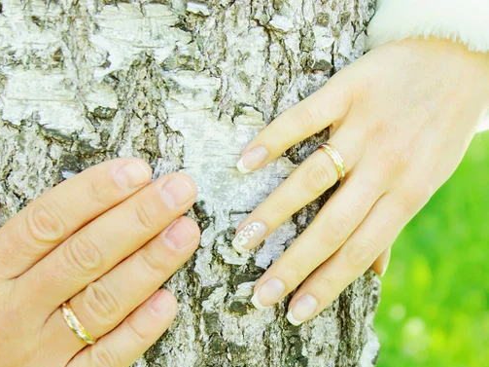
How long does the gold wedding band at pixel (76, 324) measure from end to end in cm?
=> 2.1 centimeters
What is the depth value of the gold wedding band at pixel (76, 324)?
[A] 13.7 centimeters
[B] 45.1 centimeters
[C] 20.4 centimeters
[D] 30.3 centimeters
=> [B]
